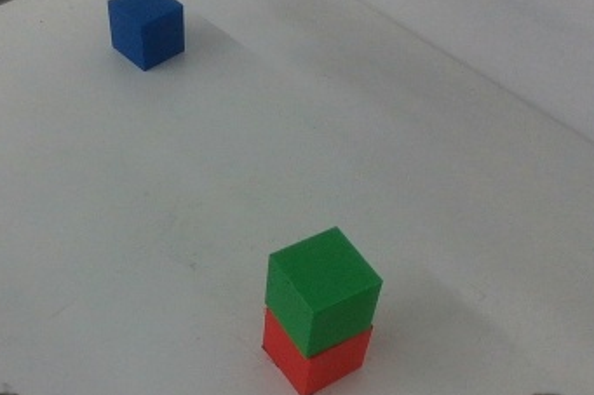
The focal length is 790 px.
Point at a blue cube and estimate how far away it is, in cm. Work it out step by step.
Pixel: (143, 25)
Edge pixels: (111, 42), (184, 9)
Size in pixels = sqrt((184 - 111)^2 + (42 - 9)^2) = 80 px
Physical size: about 7.7 cm
Depth = focal length * physical size / size in pixels = 790 * 7.7 / 80 = 76.0 cm
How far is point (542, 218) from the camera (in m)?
0.64
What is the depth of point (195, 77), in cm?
72.9
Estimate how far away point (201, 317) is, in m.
0.57
